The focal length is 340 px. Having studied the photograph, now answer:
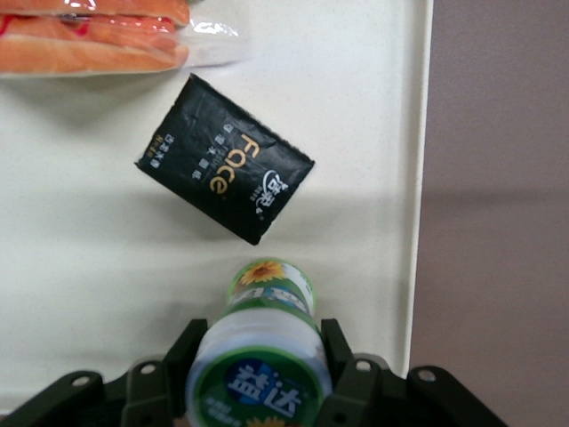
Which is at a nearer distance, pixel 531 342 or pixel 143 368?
pixel 143 368

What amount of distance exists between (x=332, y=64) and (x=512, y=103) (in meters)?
0.102

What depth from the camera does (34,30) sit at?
0.108 m

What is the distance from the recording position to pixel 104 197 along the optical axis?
0.198m

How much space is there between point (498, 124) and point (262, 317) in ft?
0.547

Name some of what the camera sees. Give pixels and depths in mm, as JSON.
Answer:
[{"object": "green gum", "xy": [262, 351], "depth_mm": 112}, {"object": "wrapped sandwich", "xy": [90, 40], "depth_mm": 126}, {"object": "tray", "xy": [90, 294], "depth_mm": 210}, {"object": "black Face packet", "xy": [224, 172], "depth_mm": 166}]

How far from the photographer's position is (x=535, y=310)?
0.691 feet

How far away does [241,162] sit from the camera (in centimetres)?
16.5

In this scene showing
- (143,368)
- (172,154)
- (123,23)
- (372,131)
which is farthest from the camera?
(372,131)

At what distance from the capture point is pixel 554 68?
0.601 feet

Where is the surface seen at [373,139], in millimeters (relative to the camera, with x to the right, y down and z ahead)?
(47, -41, 189)

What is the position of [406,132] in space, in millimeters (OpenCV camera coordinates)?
(65, -45, 188)

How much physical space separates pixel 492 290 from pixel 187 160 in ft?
0.634

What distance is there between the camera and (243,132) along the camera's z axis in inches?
6.42

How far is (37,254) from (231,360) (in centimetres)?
16.4

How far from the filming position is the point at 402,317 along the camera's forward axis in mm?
209

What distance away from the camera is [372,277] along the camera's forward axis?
205 mm

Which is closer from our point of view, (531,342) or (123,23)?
(123,23)
